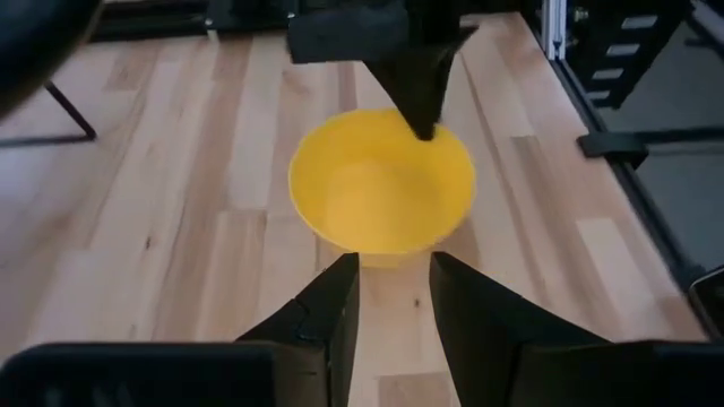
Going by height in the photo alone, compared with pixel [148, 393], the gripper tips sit higher.
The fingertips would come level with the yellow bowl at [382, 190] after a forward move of 17 centimetres.
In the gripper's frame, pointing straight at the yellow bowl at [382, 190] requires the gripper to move down.
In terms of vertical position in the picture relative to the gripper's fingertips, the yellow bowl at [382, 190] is further up.
